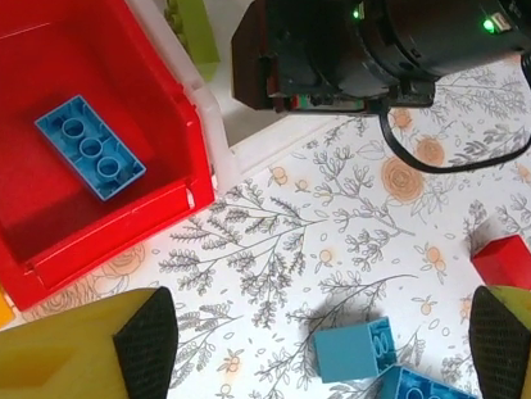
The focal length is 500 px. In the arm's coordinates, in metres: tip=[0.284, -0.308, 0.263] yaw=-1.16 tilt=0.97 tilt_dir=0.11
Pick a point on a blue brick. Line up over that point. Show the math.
Blue brick: pixel (99, 158)
Where the gripper would land: (158, 353)
Error right in the picture ≈ -0.052 m
Error up in the picture ≈ 0.108 m
Picture right, in the arm's axes = (cos(yaw), sin(yaw)) = (cos(-1.16), sin(-1.16)) = (0.399, -0.917)
Picture up, in the arm's axes = (-sin(yaw), cos(yaw)) = (0.917, 0.399)
Move = error right · picture right + error up · picture up = -0.052 · (0.399, -0.917) + 0.108 · (0.917, 0.399) = (0.078, 0.091) m
Target = tip + move = (0.284, -0.308) + (0.078, 0.091) = (0.362, -0.217) m
Length of the move = √(0.078² + 0.091²) = 0.120 m
Lined up to begin with (within 0.02 m)? 0.120 ≥ 0.02, so no
